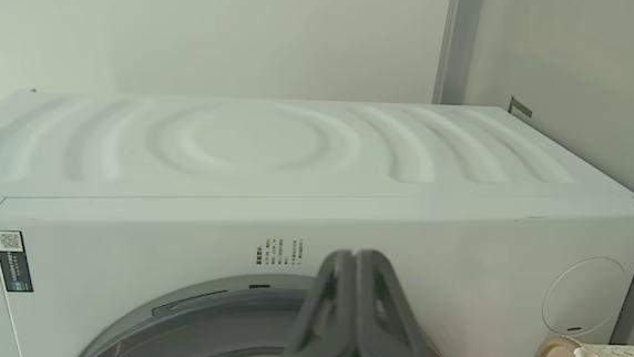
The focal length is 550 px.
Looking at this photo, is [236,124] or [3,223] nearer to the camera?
[3,223]

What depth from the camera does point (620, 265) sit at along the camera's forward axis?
55.1 cm

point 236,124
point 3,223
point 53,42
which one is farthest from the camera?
point 53,42

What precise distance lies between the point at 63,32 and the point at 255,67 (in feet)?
1.069

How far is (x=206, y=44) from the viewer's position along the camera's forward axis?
101.4 cm

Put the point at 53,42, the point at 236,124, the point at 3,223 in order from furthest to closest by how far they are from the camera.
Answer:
1. the point at 53,42
2. the point at 236,124
3. the point at 3,223

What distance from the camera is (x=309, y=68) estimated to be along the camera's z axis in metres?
1.047

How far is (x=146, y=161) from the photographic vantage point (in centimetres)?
61.6

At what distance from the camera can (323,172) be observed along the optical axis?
629mm

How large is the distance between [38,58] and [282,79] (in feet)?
1.380

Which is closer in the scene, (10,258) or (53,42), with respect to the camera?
(10,258)

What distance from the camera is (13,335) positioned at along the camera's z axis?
52.4cm

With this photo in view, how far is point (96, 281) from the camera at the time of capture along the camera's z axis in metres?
0.516

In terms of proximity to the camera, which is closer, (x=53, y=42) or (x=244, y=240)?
(x=244, y=240)

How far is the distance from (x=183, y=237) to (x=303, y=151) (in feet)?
0.754

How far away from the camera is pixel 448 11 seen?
1037 millimetres

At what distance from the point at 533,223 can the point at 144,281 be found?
386mm

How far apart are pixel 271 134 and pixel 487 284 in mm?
346

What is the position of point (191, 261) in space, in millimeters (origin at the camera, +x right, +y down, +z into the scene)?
(-121, 80, 518)

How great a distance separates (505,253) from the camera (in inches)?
21.09

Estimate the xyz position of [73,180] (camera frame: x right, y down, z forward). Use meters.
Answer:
(-0.245, 0.003, 0.558)

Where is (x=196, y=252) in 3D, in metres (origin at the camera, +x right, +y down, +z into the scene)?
(-0.115, 0.071, 0.515)

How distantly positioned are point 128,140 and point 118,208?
18.0cm
